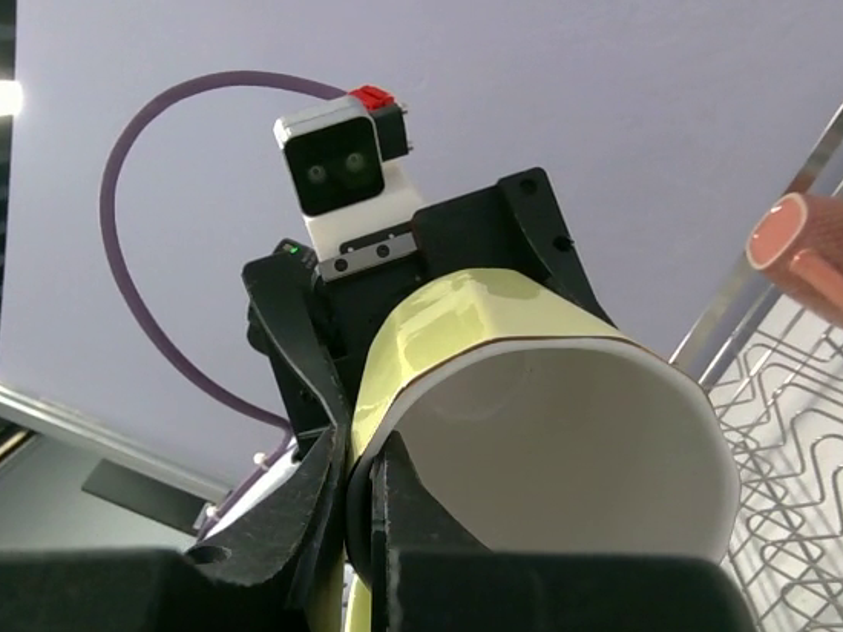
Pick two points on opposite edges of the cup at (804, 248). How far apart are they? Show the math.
Actual span ≈ 7.0 cm
Edges: (804, 194), (804, 304)
Apparent span = 304 − 194 = 110 px
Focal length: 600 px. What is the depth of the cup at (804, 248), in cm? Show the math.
Distance from the camera = focal length × actual span ÷ apparent span = 600 × 7.0 ÷ 110 = 38.2 cm
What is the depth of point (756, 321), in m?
0.603
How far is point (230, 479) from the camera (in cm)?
89.2
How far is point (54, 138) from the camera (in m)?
0.701
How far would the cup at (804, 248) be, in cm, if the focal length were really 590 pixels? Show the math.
Distance from the camera = focal length × actual span ÷ apparent span = 590 × 7.0 ÷ 110 = 37.5 cm
